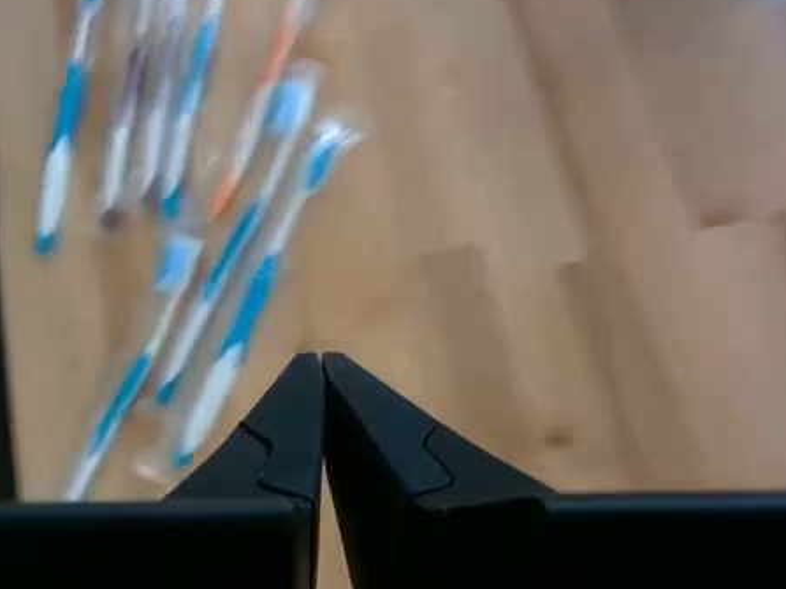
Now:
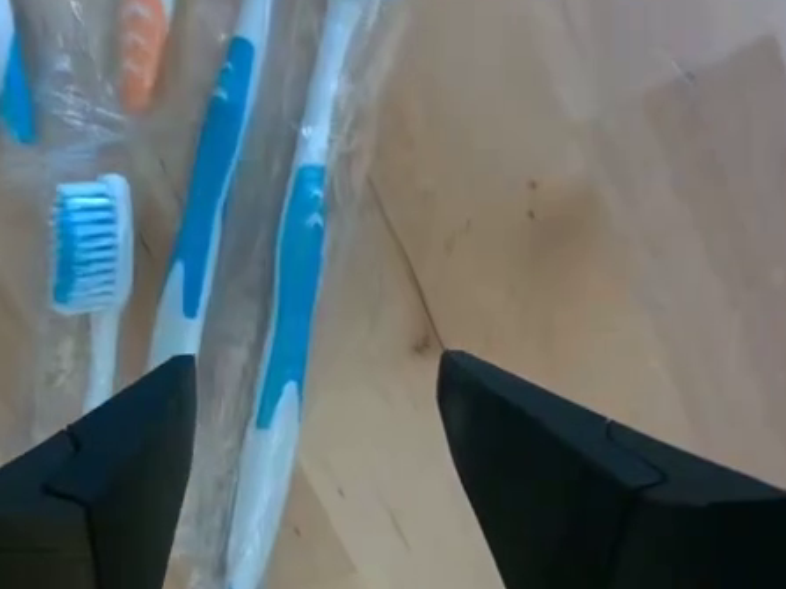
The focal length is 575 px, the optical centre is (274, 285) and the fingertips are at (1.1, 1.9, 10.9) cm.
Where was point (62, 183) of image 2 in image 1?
[176, 237]
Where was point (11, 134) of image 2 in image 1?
[164, 213]
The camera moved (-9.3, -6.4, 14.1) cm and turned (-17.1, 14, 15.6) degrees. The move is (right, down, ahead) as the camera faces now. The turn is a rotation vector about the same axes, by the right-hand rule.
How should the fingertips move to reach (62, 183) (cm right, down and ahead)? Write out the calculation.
Match in image 1: (176, 237)
Lens distortion: small
Corrected for the turn = (176, 237) rotated by (17.1, -14, -15.6) degrees = (-27, 99)
Parallax in x = -27 − 62 = -89 px
Pixels from centre = -27 − 274 = -301 px
Depth = (focal length × move right − pixels from centre × move ahead) / parallax = (575 × (-9.3) − (-301) × 14.1) / (-89) = (-5347.5 − (-4244.1)) / (-89) = -1103.4 / (-89) = 12.4 cm
Right of the camera = (x − centre x) × depth / focal length = (62 − 274) × 12.4 / 575 = -4.6 cm
Down from the camera = (y − centre y) × depth / focal length = (183 − 285) × 12.4 / 575 = -2.2 cm
Offset = (right, down, depth) − fingertips = (-4.6, -2.2, 12.4) − (1.1, 1.9, 10.9) = (-5.7, -4.1, 1.5) cm
Is that point where the fingertips would close? no
